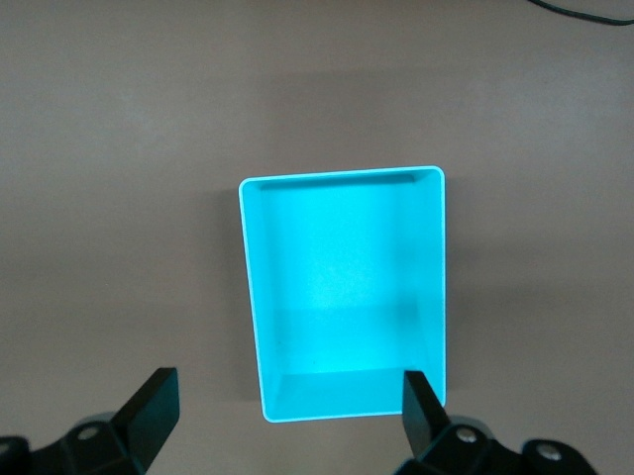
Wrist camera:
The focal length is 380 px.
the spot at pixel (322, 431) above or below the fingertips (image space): below
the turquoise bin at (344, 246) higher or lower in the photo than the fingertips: higher
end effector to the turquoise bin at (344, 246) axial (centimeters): 38.5
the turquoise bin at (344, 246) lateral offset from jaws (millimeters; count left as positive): -49
